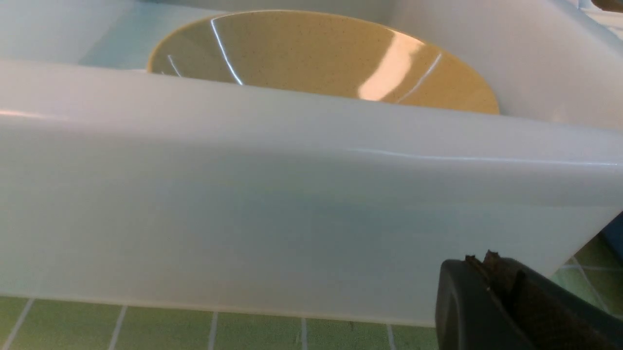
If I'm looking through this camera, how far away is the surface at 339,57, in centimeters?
about 37.4 centimeters
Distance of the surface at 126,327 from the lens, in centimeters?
about 21.8 centimeters
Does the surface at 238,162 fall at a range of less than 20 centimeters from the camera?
yes
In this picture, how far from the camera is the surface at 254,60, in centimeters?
about 35.1 centimeters
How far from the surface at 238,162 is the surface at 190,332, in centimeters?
about 12.8 centimeters
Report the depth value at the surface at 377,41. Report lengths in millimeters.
about 369 millimeters
